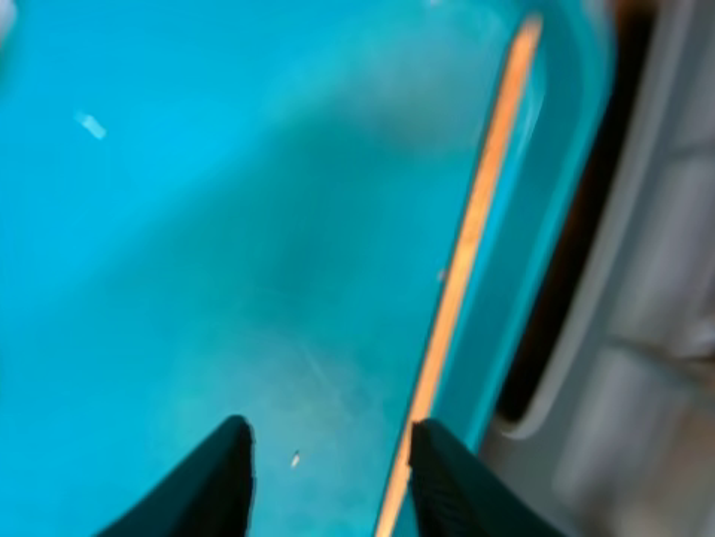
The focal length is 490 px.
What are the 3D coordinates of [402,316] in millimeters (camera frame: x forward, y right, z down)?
(190, 17, 19)

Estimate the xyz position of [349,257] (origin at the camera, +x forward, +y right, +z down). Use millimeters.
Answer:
(184, -3, -4)

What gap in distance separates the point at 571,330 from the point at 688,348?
0.041 meters

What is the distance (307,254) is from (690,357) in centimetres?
12.0

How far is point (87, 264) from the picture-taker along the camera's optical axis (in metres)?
0.179

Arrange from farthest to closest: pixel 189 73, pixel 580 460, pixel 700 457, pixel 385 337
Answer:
pixel 385 337 → pixel 189 73 → pixel 580 460 → pixel 700 457

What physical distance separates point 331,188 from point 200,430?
114 mm

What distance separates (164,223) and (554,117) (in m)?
0.145

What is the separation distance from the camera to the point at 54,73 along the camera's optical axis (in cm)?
16.3

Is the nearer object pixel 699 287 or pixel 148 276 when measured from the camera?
pixel 699 287

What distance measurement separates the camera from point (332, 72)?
168 millimetres

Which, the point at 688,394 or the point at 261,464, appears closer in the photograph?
the point at 688,394

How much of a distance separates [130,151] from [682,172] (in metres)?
0.169

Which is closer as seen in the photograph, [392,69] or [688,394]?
[688,394]

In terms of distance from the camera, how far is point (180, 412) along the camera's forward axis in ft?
0.642

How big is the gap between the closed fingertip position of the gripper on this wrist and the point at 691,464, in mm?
76

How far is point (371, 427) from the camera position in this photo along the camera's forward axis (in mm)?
201

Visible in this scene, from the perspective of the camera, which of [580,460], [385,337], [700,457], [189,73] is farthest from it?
[385,337]

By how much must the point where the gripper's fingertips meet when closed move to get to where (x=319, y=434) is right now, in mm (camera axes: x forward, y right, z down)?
(106, -11, 35)

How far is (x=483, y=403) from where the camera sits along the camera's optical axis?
0.189m

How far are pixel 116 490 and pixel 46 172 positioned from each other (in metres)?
0.136

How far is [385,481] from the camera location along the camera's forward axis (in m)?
0.208

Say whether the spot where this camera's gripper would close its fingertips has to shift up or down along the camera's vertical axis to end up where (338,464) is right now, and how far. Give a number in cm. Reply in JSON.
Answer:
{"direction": "down", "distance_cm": 4.9}

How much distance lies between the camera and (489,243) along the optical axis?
186mm

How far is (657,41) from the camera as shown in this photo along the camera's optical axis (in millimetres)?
135

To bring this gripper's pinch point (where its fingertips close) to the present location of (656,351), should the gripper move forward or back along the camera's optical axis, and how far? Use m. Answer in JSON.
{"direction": "forward", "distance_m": 0.024}

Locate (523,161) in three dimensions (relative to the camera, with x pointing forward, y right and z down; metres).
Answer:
(0.178, 0.060, -0.039)
